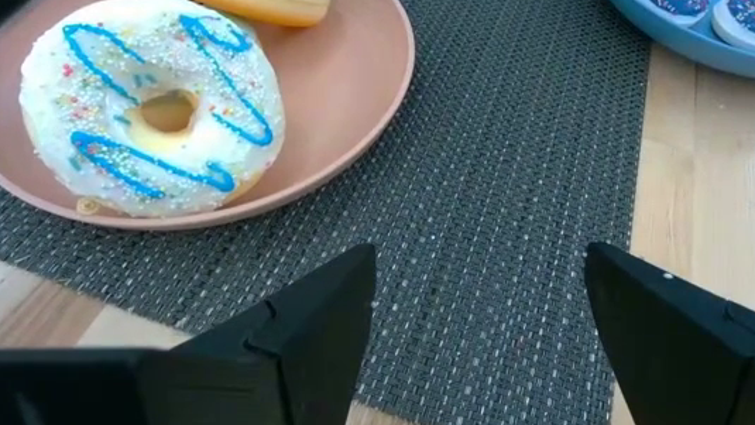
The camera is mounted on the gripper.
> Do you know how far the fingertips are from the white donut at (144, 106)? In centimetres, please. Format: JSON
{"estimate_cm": 13.3}
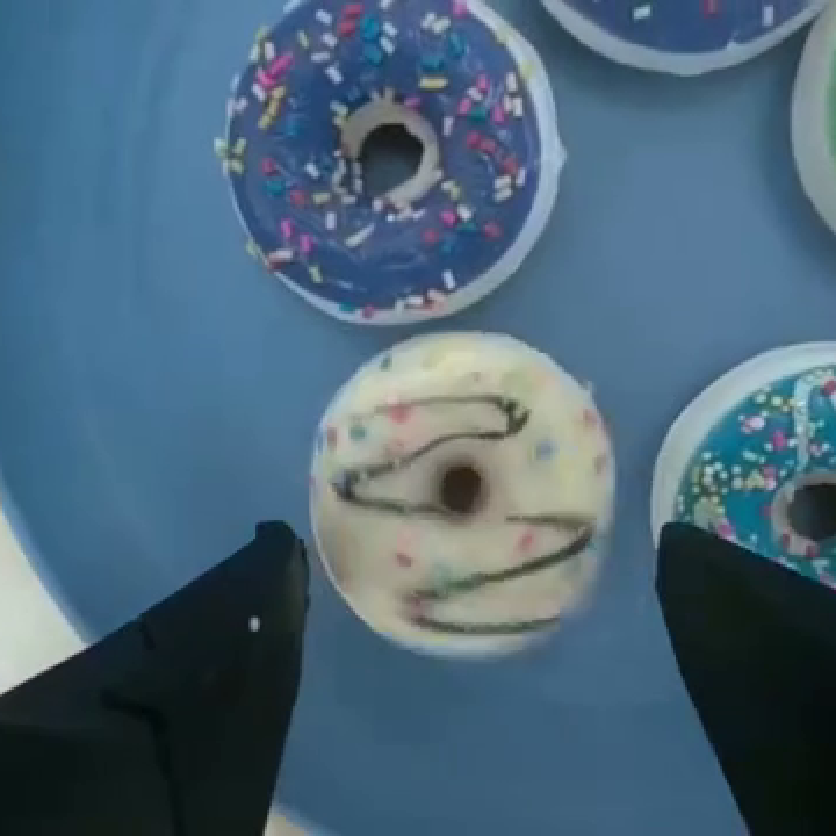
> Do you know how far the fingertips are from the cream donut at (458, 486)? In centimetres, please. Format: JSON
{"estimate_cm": 1.1}
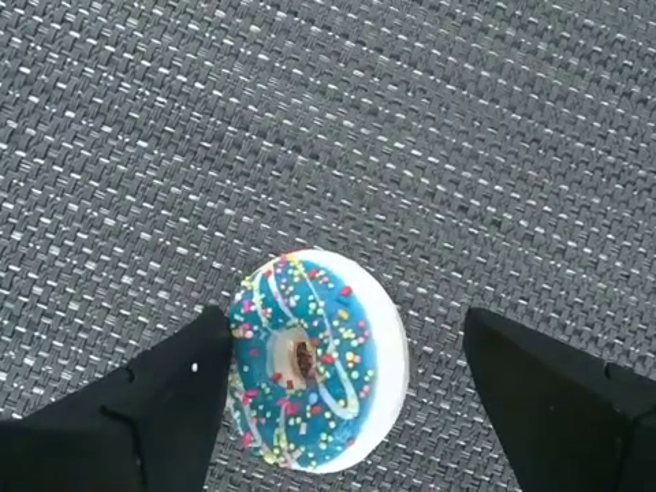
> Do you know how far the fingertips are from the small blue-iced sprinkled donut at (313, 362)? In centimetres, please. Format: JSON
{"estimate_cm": 1.6}
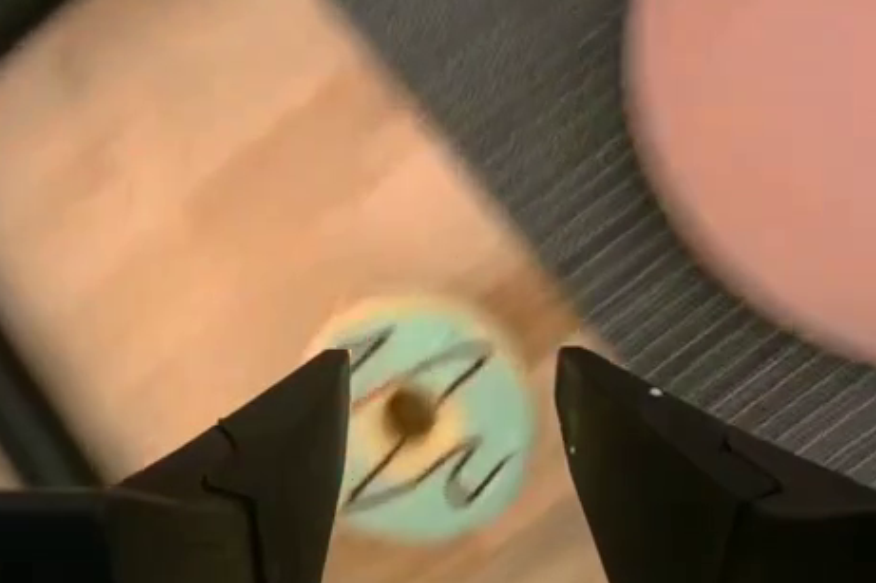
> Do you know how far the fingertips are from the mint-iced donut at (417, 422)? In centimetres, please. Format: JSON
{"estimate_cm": 10.7}
